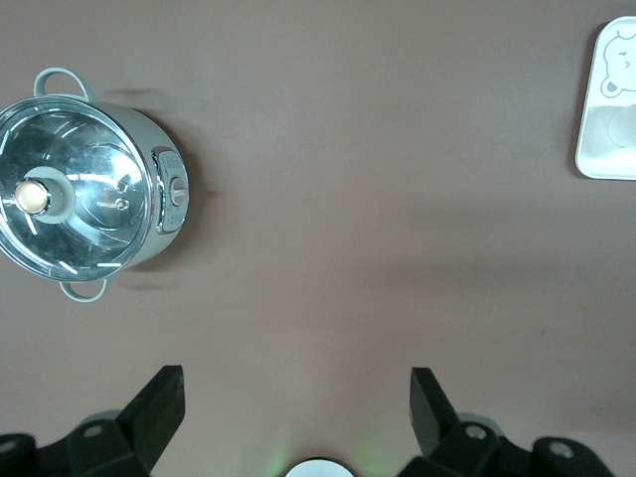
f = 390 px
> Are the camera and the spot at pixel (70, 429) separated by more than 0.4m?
Yes
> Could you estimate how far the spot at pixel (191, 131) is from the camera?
It's roughly 0.604m from the lens.
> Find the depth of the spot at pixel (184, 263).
0.650m from the camera.
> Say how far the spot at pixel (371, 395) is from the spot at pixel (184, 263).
About 0.398m apart.
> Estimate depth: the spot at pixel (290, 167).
I'd estimate 0.607m.
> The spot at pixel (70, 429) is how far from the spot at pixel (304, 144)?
The distance is about 0.698m.
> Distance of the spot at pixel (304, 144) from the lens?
The depth is 0.599m.
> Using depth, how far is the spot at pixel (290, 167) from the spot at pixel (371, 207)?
I'd say 0.142m.
